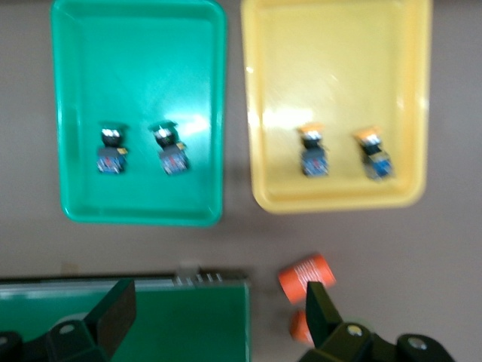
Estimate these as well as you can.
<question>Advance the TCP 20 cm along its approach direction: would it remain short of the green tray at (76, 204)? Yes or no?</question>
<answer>yes</answer>
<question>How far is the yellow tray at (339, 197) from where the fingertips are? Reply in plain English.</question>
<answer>Approximately 34.3 cm.</answer>
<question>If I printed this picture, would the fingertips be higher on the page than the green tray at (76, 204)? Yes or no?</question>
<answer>No.</answer>
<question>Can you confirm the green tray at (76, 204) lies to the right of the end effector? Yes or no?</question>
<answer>no</answer>
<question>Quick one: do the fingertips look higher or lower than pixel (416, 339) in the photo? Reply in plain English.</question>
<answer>In the photo, the fingertips appear higher than pixel (416, 339).</answer>
